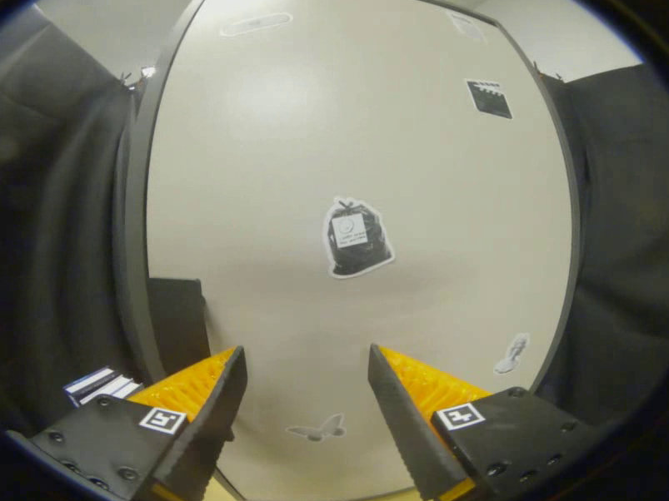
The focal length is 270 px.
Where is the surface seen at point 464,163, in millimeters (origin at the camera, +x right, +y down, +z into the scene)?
(74, -55, 135)

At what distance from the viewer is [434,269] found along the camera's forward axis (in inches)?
5.28

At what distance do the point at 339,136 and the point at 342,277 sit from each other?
8.2 cm

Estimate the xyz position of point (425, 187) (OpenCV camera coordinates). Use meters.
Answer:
(0.048, -0.037, 0.133)

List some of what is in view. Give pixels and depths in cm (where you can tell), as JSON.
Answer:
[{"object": "black bag sticker", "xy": [356, 238], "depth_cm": 13.1}, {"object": "pale cabinet door", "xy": [348, 181], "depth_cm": 13.0}, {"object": "butterfly", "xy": [314, 434]}]

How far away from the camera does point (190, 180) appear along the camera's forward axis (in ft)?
0.409

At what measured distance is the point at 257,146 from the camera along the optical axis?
0.127 meters

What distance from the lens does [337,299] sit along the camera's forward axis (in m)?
0.131

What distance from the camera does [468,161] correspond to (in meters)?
0.135

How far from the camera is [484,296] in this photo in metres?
0.136

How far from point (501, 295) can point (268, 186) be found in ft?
0.482

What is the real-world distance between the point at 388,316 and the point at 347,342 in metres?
0.025

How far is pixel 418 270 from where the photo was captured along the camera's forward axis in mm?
134

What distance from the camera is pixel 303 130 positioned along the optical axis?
0.422 ft

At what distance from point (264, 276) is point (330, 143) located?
84mm
